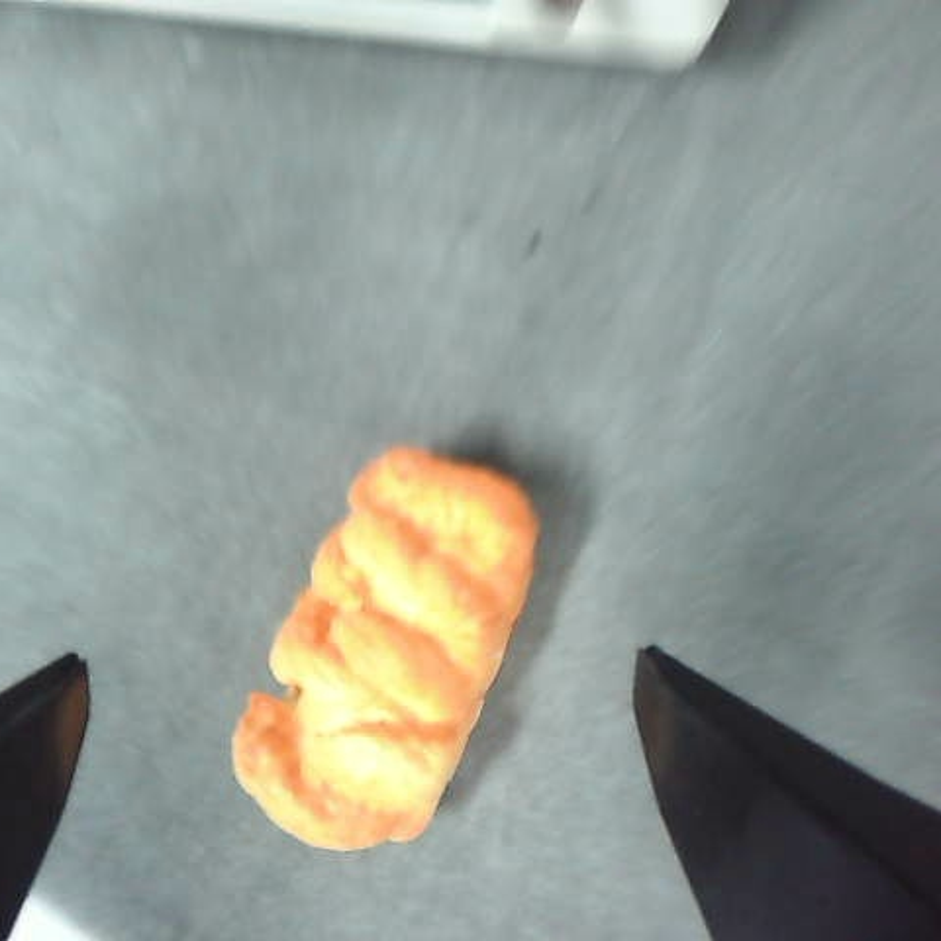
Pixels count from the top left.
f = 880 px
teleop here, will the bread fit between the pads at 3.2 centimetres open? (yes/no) No.
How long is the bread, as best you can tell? 11 centimetres.
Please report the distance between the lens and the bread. 23 centimetres.
